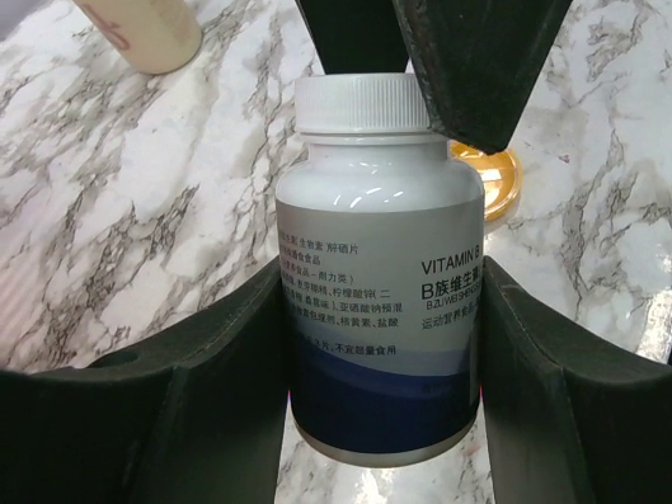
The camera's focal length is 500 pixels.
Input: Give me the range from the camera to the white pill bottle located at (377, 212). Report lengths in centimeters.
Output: The depth is 9.7 cm.
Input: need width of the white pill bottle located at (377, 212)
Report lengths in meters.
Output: Close to 0.046 m.
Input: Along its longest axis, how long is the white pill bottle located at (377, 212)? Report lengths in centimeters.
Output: Best guess, 8.8 cm.
